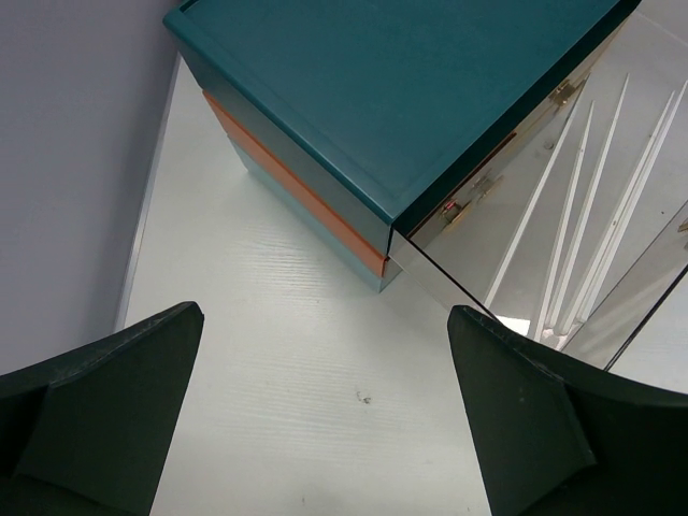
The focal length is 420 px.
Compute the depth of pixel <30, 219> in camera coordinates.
397 millimetres
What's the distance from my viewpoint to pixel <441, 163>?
254 millimetres
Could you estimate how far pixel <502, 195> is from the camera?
495 millimetres
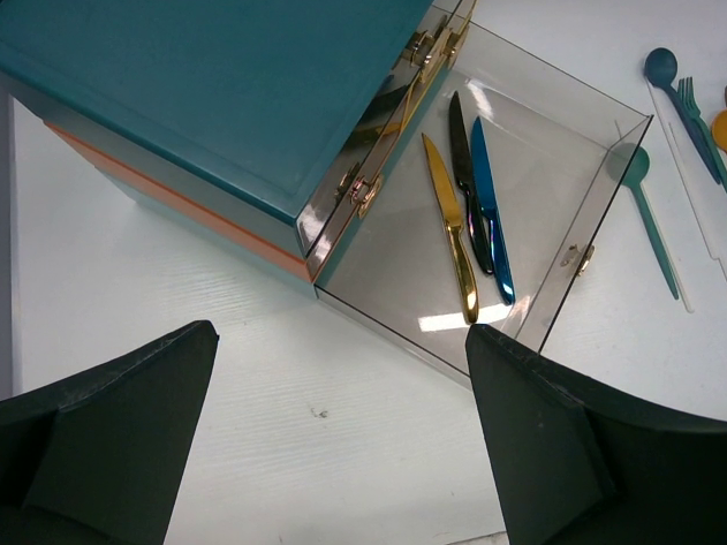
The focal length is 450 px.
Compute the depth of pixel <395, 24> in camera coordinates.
266 millimetres
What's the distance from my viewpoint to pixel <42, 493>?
67 millimetres
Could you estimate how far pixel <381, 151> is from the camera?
375 millimetres
